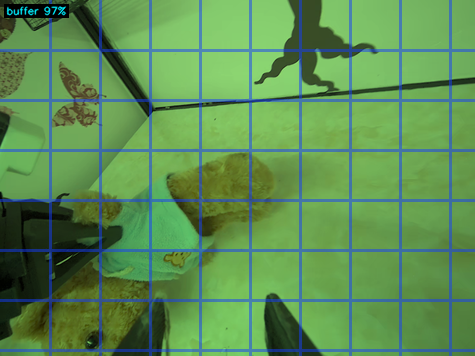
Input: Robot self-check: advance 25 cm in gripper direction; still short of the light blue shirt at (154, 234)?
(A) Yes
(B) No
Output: (B) No
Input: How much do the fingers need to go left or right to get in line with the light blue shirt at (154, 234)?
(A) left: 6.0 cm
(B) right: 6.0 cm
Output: (A) left: 6.0 cm
